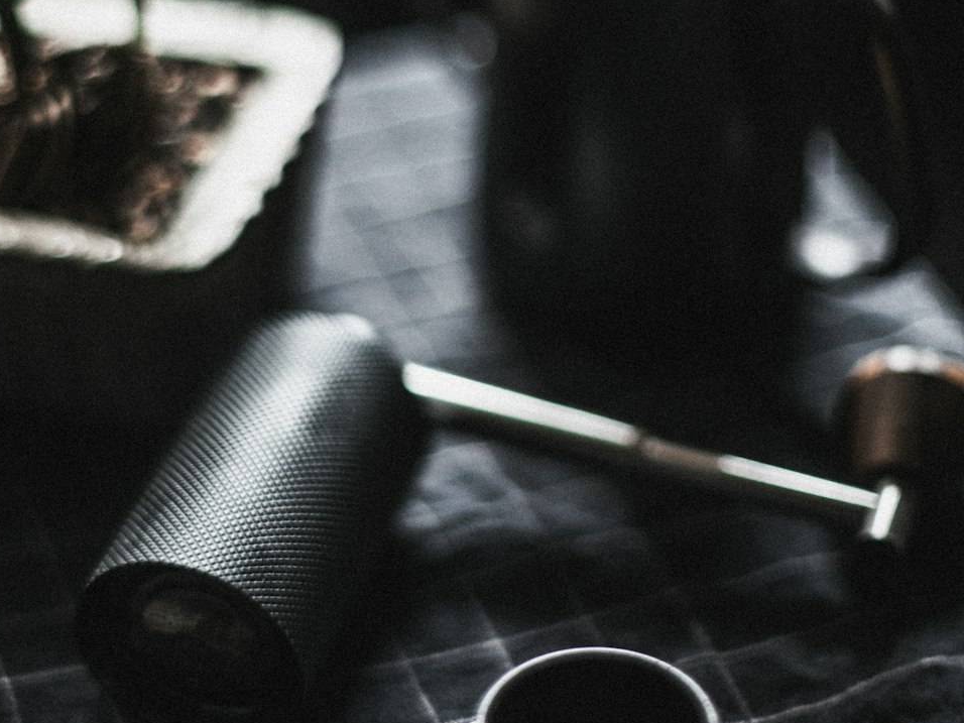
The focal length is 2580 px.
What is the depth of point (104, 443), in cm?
64.0
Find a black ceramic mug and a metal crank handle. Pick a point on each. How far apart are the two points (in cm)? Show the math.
Black ceramic mug: at (672, 72), depth ≈ 61.5 cm
Metal crank handle: at (663, 456), depth ≈ 61.5 cm
Offset across the image ≈ 9.2 cm
Depth offset = 61.5 − 61.5 = 0.0 cm
Straight-line distance = √(offset across the image² + depth offset²) = √(9.2² + 0.0²) = 9.2 cm
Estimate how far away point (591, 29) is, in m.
0.617
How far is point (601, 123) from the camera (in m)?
0.625
